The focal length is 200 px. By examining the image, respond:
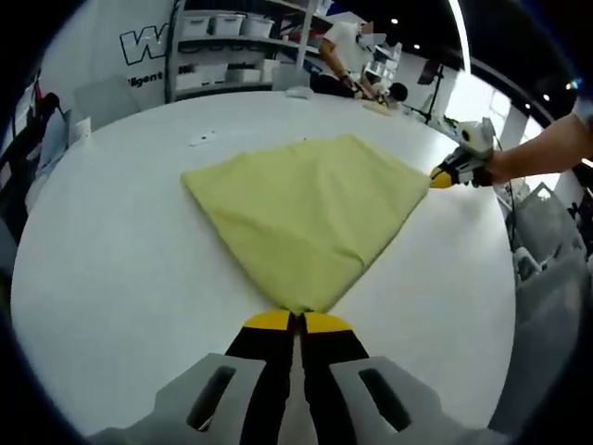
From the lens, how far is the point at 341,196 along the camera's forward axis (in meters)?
0.20

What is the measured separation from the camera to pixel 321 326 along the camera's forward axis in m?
0.09

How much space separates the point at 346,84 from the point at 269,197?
4.509 ft

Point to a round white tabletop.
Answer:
(111, 269)

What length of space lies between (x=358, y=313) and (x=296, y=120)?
478mm

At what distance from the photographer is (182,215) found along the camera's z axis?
6.73 inches

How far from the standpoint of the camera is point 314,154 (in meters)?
0.26

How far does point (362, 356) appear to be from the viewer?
0.06m

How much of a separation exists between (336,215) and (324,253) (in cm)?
4.7

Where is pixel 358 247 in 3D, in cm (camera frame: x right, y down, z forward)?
(4.9, 2.2, 16.2)

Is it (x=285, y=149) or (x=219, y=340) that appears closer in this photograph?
(x=219, y=340)

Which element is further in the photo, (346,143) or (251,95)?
(251,95)

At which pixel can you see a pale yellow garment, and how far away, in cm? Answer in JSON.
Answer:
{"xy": [306, 218], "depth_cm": 17.2}

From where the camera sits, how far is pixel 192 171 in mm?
224

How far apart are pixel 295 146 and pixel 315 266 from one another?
0.20 meters

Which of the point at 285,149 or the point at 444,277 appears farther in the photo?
the point at 285,149

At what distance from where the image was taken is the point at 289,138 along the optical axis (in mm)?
352

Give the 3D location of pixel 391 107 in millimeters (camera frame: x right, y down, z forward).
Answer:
(883, -1115, 1523)

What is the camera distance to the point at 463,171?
261mm
